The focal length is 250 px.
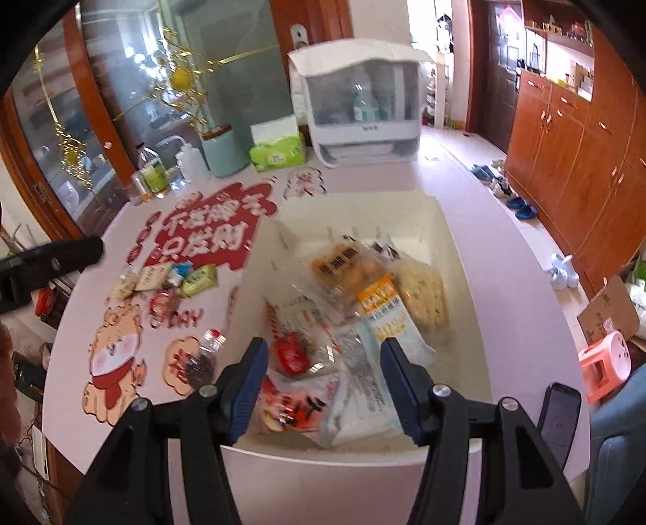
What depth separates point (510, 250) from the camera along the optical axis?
34.1 centimetres

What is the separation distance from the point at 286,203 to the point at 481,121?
3.321 m

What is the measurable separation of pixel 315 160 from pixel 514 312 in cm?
56.4

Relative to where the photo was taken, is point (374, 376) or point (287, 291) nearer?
point (374, 376)

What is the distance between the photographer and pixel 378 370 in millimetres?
235

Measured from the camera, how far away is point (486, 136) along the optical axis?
2199mm

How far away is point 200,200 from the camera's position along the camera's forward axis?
57.0cm

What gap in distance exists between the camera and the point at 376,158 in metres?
0.533

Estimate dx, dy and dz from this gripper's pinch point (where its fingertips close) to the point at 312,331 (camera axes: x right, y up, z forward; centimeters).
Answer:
(-1.4, -2.6, 15.3)

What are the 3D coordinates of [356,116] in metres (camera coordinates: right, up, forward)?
(0.070, 0.346, 0.447)

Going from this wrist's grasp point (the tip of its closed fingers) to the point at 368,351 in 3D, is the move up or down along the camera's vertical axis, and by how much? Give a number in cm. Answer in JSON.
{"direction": "down", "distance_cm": 4.1}

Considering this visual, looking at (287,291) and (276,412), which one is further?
(287,291)

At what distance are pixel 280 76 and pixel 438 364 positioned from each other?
2.460 ft

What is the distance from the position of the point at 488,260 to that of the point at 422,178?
0.252 metres

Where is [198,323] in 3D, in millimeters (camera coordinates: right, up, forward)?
(-194, -71, 343)

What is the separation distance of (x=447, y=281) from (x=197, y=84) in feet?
2.585

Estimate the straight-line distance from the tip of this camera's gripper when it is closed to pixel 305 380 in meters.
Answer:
0.117

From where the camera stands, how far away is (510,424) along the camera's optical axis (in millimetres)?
51

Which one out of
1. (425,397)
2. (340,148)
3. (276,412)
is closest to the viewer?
(425,397)

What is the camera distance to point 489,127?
81.09 inches

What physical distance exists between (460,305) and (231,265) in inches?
13.98

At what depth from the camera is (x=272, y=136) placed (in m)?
0.563

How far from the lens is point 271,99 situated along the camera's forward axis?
563 mm

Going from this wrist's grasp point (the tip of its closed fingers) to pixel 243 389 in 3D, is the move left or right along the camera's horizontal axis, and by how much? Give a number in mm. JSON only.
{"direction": "left", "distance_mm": 30}

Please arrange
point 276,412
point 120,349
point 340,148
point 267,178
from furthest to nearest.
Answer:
point 267,178, point 340,148, point 120,349, point 276,412

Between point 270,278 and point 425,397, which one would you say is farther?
point 270,278

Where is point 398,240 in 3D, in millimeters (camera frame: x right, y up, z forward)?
(118, 58, 376)
